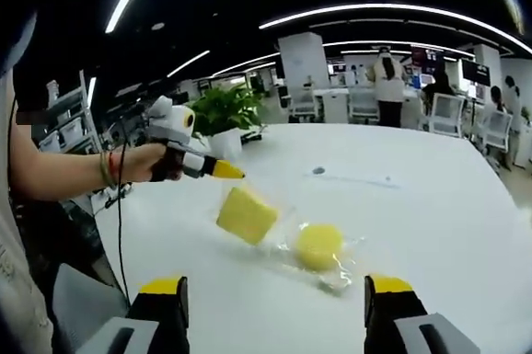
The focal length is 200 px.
Splitting the image with a vertical line between the potted plant and the round block at (318, 245), is the round block at (318, 245) in the left or right part? Answer in JSON. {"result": "right"}
If pixels are streamed from the bottom row upward, does the potted plant arrive before the round block at (318, 245)? Answer in JSON. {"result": "no"}
If this photo were mirrored horizontally, would the round block at (318, 245) appear to the left or right of the potted plant? Answer in JSON. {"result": "left"}
If the rule is 'grab the square block at (247, 214) unless it is farther from the camera than the potted plant', should the square block at (247, 214) be grabbed? Answer in JSON. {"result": "yes"}
